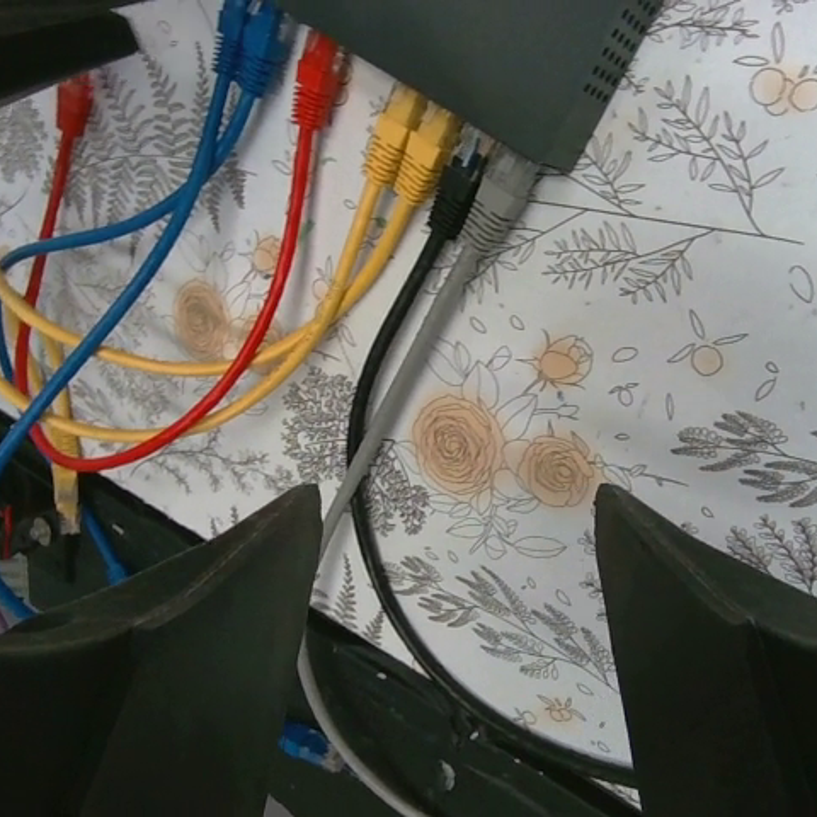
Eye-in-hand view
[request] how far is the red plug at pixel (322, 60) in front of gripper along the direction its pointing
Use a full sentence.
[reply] In the gripper's forward direction, the gap from the tips to the red plug at pixel (322, 60) measures 16.5 centimetres.
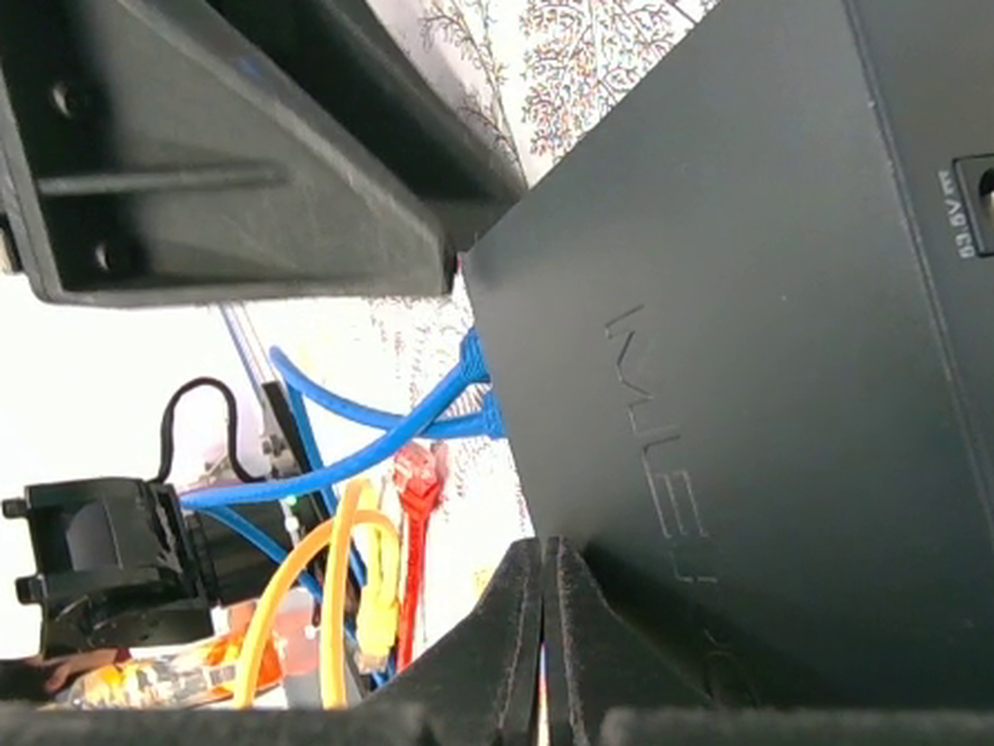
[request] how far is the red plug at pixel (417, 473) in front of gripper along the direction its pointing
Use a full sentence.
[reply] In the gripper's forward direction, the gap from the tips to the red plug at pixel (417, 473) measures 10.2 centimetres.
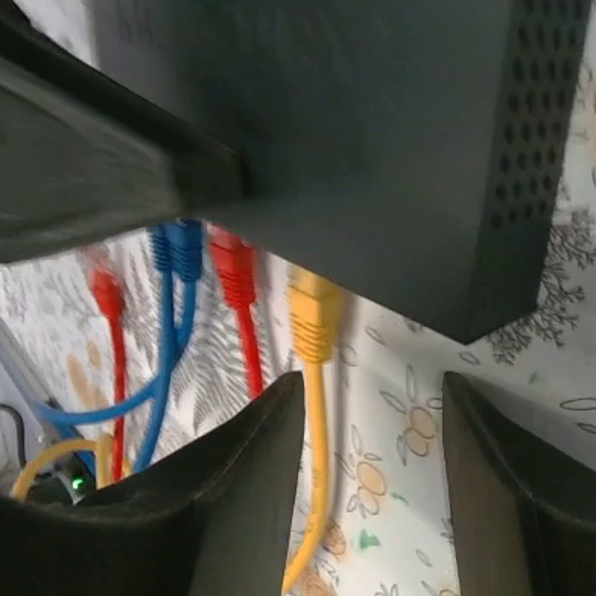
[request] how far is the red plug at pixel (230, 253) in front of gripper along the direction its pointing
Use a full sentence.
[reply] In the gripper's forward direction, the gap from the tips to the red plug at pixel (230, 253) measures 5.1 centimetres.
